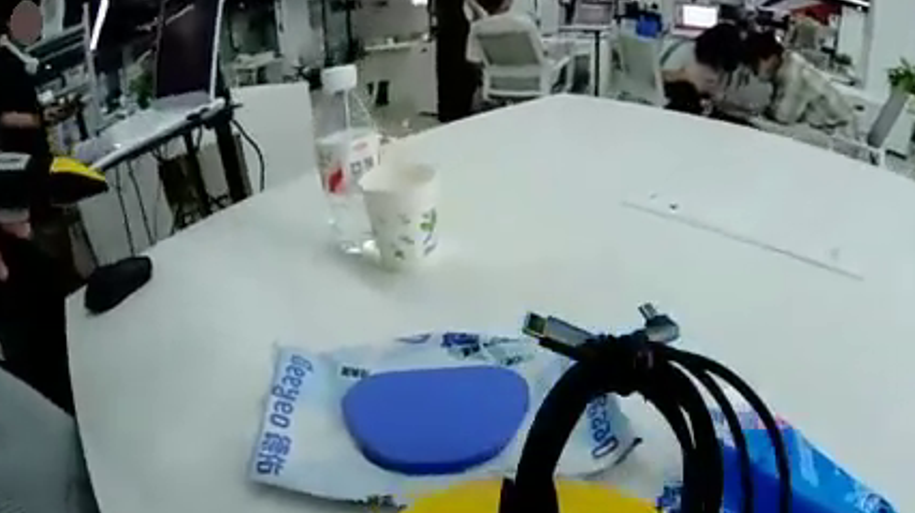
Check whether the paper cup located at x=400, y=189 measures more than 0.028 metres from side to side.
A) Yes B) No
A) Yes
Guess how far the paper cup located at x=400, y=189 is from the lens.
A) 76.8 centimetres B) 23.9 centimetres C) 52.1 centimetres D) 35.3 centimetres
D) 35.3 centimetres
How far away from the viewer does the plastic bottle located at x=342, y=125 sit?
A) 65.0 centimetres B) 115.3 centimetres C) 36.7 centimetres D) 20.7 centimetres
C) 36.7 centimetres
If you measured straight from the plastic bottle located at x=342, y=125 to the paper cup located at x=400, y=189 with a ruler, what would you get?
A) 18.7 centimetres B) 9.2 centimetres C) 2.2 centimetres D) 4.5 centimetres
B) 9.2 centimetres
